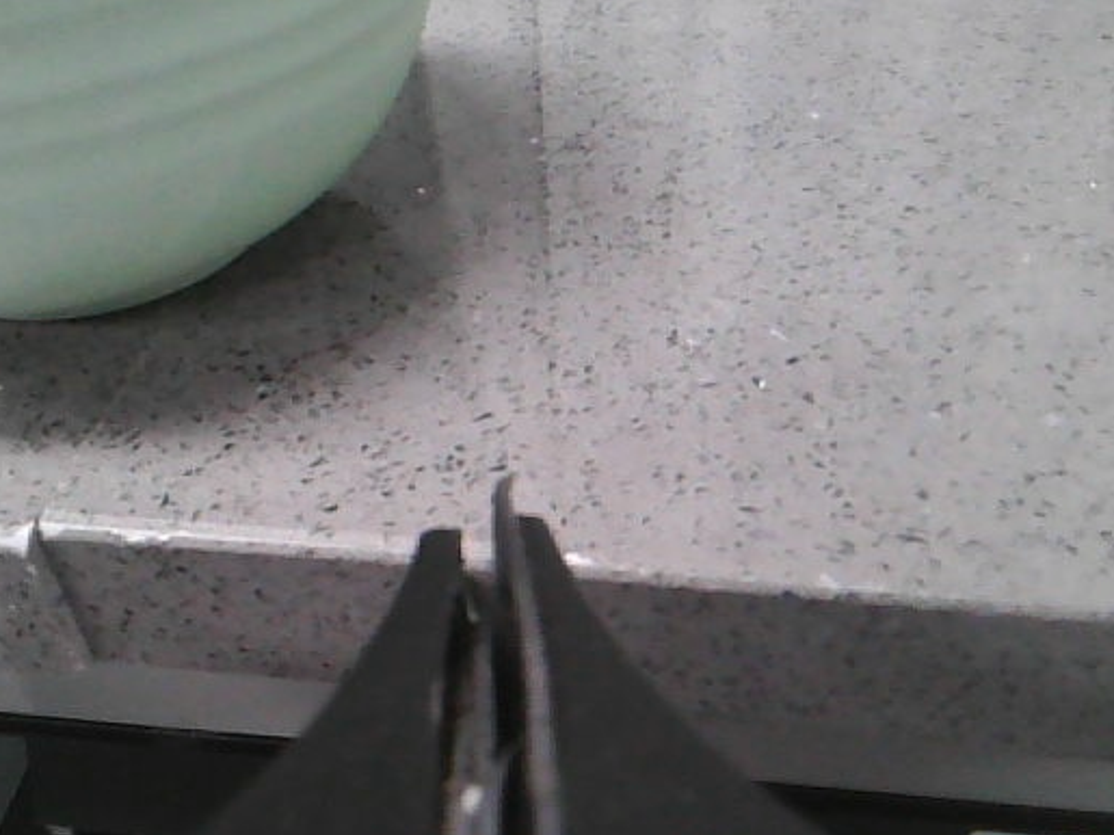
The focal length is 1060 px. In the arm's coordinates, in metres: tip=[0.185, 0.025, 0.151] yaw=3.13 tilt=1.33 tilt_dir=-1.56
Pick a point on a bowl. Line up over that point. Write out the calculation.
Bowl: at (85, 102)
Spot straight below the gripper: (524, 824)
Offset right in the picture ≈ -0.059 m
Offset up in the picture ≈ 0.075 m
Picture right, in the arm's axes = (cos(yaw), sin(yaw)) = (cos(3.13), sin(3.13)) = (-1.000, 0.012)
Picture up, in the arm's axes = (-sin(yaw), cos(yaw)) = (-0.012, -1.000)
Move = offset right × picture right + offset up × picture up = -0.059 × (-1.000, 0.012) + 0.075 × (-0.012, -1.000) = (0.058, -0.076) m
Target = tip + move = (0.185, 0.025) + (0.058, -0.076) = (0.243, -0.051) m
Length of the move = √(0.058² + (-0.076)²) = 0.096 m
Lined up before moving (within 0.02 m)? 0.096 ≥ 0.02, so no
